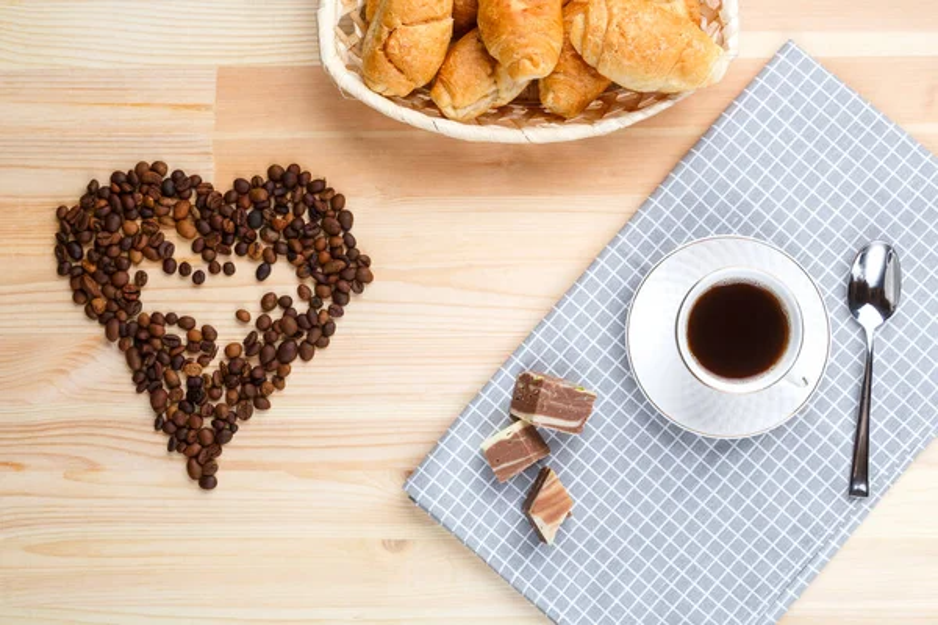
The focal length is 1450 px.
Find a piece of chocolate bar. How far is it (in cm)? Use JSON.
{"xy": [552, 402], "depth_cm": 78.9}
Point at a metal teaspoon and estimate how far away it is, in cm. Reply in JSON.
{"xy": [869, 316], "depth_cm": 81.1}
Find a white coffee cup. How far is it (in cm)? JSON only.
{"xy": [790, 349], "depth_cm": 77.0}
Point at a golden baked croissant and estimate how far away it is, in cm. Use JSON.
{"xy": [472, 82], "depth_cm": 78.1}
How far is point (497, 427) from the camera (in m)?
0.826
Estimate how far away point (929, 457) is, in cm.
82.2
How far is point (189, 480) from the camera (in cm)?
85.1
